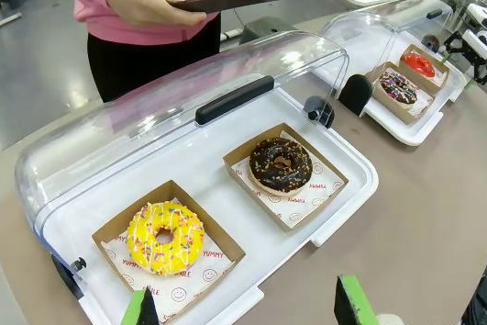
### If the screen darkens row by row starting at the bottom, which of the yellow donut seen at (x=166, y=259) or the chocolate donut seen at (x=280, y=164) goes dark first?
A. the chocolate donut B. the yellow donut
B

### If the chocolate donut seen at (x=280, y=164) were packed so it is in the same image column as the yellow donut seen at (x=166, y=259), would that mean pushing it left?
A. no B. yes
B

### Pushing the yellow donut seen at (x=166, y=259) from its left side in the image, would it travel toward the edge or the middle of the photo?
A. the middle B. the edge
A

